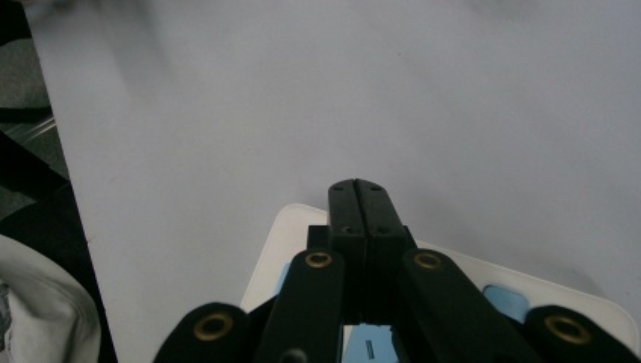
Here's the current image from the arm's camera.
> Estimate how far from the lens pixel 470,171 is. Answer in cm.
Around 19.4 cm.
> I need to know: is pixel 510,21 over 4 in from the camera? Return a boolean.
True
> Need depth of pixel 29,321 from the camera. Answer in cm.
Its depth is about 27.5 cm.
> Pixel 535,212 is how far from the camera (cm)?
The depth is 17.9 cm.
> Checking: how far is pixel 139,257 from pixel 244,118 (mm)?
Roughly 119 mm.
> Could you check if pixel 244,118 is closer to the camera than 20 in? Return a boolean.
True
